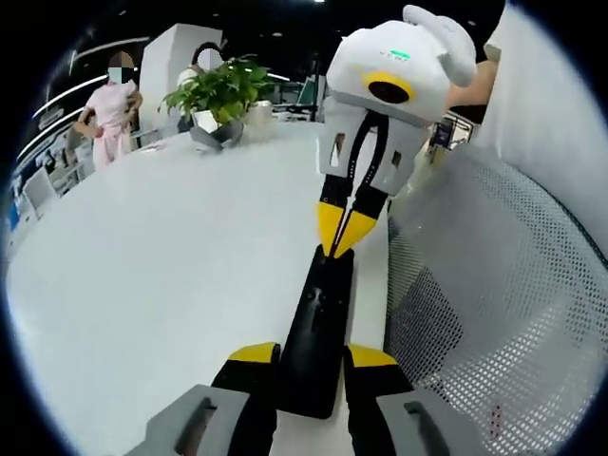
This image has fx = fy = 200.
Is the separation between the spot at (294, 180) and the camera under 60 cm? (yes/no)
yes
Which is closest to the camera between the spot at (395, 289) and the spot at (391, 89)?
The spot at (391, 89) is nearer.
With the spot at (187, 361) as zero, what's the depth of the spot at (264, 195)? No need to be exact.
About 19 cm further away.
Of the two, the spot at (341, 396) and the spot at (210, 140), which is closest to the camera?
Closer: the spot at (341, 396)
What is the direct line distance between the spot at (391, 89) and the spot at (395, 289)? No need to be exact.
Roughly 20 cm.
distance the spot at (341, 396) and the spot at (294, 180)
No need to be exact.
Around 33 cm.
how far is it the spot at (187, 361) to the spot at (210, 140)
No need to be exact.
Close to 51 cm.
